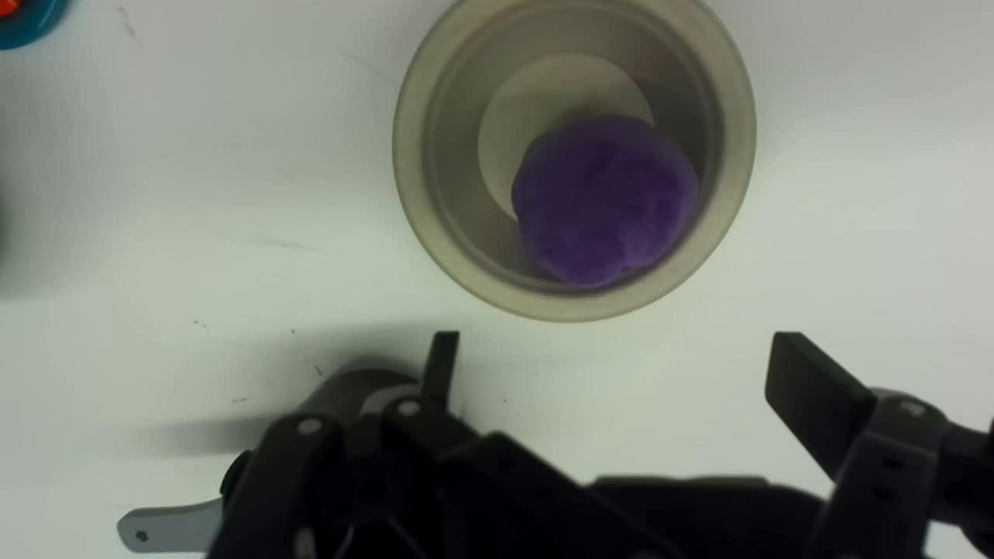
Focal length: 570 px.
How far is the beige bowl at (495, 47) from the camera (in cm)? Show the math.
Actual size ~ 15.6 cm
Edges: (394, 160), (752, 160)
Size in the image = 752 - 394 = 358 px
Distance from the camera = focal length * actual size / size in the image = 570 * 15.6 / 358 = 24.8 cm
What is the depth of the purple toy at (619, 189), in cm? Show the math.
Actual size ~ 6.9 cm
Edges: (521, 233), (687, 159)
Size in the image = sqrt((687 - 521)**2 + (233 - 159)**2) = 182 px
Distance from the camera = focal length * actual size / size in the image = 570 * 6.9 / 182 = 21.6 cm
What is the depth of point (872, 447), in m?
0.095
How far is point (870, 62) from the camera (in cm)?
26.1
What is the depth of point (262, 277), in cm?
32.3
